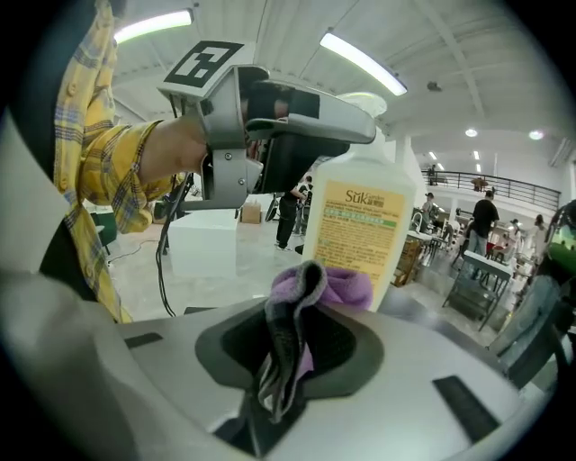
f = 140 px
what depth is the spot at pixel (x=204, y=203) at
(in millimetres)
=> About 104 mm from the camera.
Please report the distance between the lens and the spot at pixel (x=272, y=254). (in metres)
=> About 2.18 m from the camera.
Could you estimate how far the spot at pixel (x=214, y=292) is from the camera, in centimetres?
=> 117 cm.
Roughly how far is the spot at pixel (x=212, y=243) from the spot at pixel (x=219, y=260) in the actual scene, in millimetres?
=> About 210 mm.
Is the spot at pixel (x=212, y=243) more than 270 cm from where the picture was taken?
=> No
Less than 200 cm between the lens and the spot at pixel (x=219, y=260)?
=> Yes
